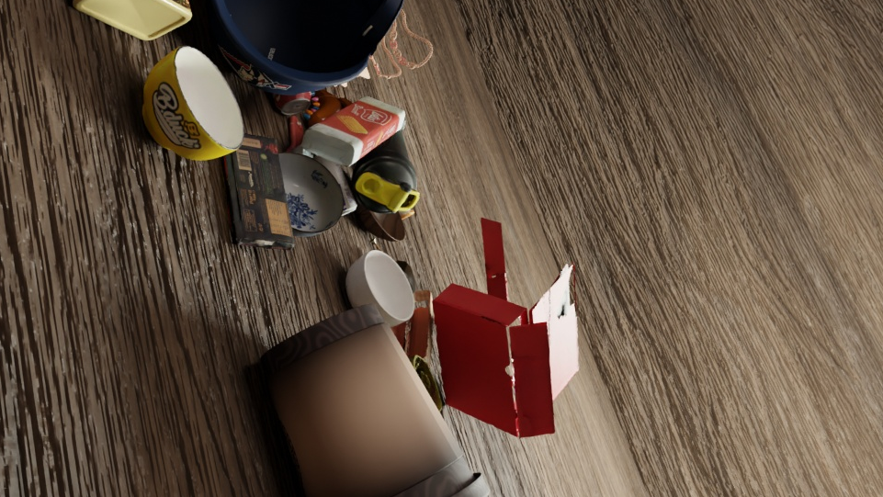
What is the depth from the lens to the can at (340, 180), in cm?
122.7
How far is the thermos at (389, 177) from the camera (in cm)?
128.6
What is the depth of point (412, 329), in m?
1.21
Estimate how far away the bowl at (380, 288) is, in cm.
114.2
